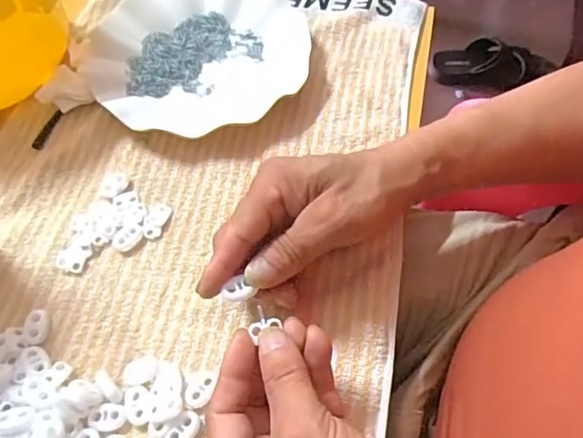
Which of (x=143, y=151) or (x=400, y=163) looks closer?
(x=400, y=163)

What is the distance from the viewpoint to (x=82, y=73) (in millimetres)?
429

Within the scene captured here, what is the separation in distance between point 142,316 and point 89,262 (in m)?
0.058

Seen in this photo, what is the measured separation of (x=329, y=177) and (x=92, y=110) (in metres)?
0.238

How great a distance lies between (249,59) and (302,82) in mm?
69

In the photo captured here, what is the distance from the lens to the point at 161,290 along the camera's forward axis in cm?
35.1

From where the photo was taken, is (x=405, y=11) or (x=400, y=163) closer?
(x=400, y=163)

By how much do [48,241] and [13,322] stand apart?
0.197ft

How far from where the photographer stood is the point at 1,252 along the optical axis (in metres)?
0.370

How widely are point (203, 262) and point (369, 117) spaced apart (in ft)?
0.575

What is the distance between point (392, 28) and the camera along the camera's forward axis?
47.0 cm

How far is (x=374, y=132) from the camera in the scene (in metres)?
0.407

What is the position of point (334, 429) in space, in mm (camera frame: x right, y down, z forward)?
(19, 93, 230)

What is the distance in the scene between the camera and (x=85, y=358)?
0.329m

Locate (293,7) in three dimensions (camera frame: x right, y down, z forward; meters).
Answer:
(0.002, -0.192, 0.472)

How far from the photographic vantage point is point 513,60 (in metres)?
1.089

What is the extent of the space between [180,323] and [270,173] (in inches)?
4.64

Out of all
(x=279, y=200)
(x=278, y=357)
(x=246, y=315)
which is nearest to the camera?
(x=278, y=357)

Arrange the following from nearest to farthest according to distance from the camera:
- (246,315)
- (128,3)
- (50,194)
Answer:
(246,315)
(50,194)
(128,3)

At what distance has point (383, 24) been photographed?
0.473 metres

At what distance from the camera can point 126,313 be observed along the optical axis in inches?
13.53

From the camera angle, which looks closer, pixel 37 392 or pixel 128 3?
pixel 37 392

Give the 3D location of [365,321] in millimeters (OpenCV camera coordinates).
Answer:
(47, 64, 328)
